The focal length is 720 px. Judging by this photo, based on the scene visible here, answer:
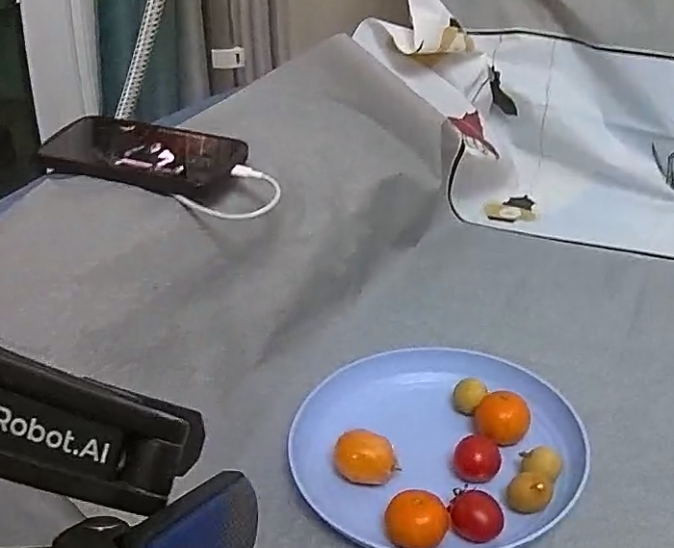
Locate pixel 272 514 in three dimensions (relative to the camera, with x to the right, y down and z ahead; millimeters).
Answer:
(-45, 151, 442)

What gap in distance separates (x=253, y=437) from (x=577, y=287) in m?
0.341

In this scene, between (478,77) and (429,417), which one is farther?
(478,77)

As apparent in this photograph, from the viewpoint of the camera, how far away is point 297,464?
1.492 feet

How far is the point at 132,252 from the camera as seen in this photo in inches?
18.13

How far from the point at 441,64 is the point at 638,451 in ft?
1.545

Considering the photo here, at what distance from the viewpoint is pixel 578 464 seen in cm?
43.6

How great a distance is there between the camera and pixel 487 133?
824 millimetres

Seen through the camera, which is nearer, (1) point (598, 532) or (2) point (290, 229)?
(1) point (598, 532)

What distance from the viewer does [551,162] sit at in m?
0.816

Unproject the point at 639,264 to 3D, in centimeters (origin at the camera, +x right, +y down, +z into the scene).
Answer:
(30.1, -1.2, 67.7)

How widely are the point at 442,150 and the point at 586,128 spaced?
0.211 m

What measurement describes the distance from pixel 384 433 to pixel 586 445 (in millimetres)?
140

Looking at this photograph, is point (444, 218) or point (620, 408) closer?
point (620, 408)

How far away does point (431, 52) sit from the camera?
28.42 inches

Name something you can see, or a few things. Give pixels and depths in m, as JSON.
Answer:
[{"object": "light blue plate", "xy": [345, 428], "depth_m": 0.498}, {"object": "black phone", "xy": [144, 155], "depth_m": 0.525}]

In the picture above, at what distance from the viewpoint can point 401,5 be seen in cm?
111.9

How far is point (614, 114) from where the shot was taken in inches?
30.23
